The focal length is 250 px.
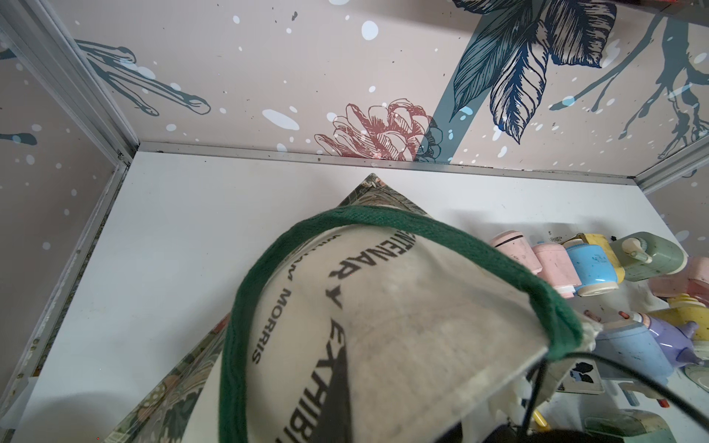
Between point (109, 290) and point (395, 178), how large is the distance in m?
0.462

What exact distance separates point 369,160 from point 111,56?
42.2cm

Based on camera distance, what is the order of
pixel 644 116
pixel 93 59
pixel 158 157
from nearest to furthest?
pixel 93 59, pixel 158 157, pixel 644 116

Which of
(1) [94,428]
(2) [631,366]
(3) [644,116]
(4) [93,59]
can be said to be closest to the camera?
(1) [94,428]

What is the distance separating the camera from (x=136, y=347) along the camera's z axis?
29.3cm

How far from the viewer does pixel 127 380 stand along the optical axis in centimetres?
27.7

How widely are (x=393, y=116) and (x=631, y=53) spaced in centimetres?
39.2

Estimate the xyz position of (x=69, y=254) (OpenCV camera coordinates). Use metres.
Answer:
(-0.414, 0.052, 0.362)

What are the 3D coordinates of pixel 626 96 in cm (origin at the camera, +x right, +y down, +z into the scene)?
(51.9, -21.3, 47.0)

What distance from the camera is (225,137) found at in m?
0.464

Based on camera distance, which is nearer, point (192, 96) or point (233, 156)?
point (192, 96)

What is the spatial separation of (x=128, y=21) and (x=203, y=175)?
199 mm

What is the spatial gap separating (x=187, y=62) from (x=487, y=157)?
1.945 feet

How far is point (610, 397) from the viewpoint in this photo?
0.363 meters

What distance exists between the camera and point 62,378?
0.880ft

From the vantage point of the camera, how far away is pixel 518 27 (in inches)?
14.20

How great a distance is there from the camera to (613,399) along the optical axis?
365 millimetres

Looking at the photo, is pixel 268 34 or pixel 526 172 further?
pixel 526 172

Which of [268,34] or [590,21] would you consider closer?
[268,34]

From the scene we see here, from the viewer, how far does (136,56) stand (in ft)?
1.128

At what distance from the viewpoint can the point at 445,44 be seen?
0.371m

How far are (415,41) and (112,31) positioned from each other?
404 millimetres

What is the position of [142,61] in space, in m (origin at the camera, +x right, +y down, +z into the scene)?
(-0.297, -0.205, 0.350)
